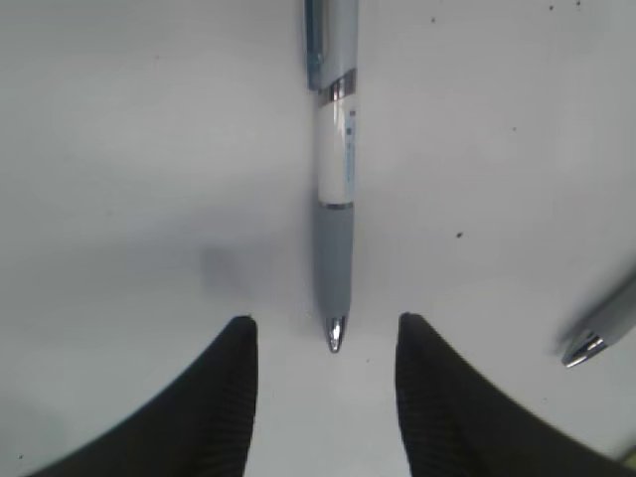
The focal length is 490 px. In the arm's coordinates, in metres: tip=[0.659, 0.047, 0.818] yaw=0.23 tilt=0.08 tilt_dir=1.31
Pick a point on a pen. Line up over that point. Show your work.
Pen: pixel (610, 323)
Going straight down, the gripper lands at: (321, 276)
Error right in the picture ~ 0.104 m
Error up in the picture ~ -0.020 m
Picture right, in the arm's axes = (cos(yaw), sin(yaw)) = (cos(0.23), sin(0.23)) = (0.974, 0.228)
Picture up, in the arm's axes = (-sin(yaw), cos(yaw)) = (-0.228, 0.974)
Move = error right * picture right + error up * picture up = 0.104 * (0.974, 0.228) + (-0.020) * (-0.228, 0.974) = (0.106, 0.004) m
New position = tip + move = (0.659, 0.047) + (0.106, 0.004) = (0.765, 0.051) m
Length of the move = sqrt(0.106**2 + 0.004**2) = 0.106 m
Lined up already (within 0.02 m)? 0.106 >= 0.02, so no
